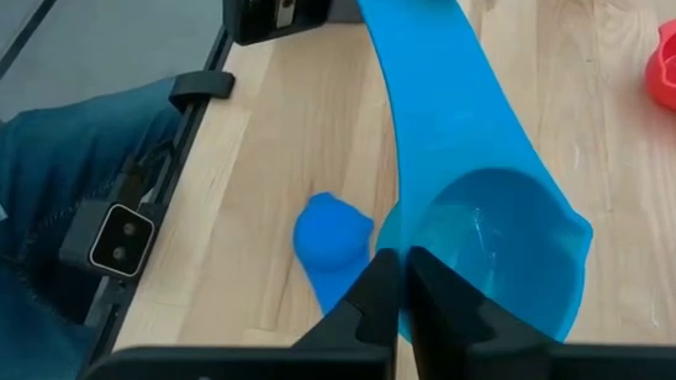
If I drew a straight line from the spot at column 260, row 8 to the spot at column 40, row 337, how long would it be (cm)? Number only.
Answer:
48.9
Find the distance between the spot at column 16, row 295 and the camera. [cm] Number only.
Answer:
50.5
distance camera the spot at column 111, row 141
[cm] Number only.
Answer:
54.3
For the spot at column 40, row 337 and the spot at column 223, row 179, whose distance to the camera is larger?
Answer:
spot at column 40, row 337
Next: the spot at column 542, row 58 or the spot at column 645, row 167, which is closer to the camera?
Answer:
spot at column 645, row 167
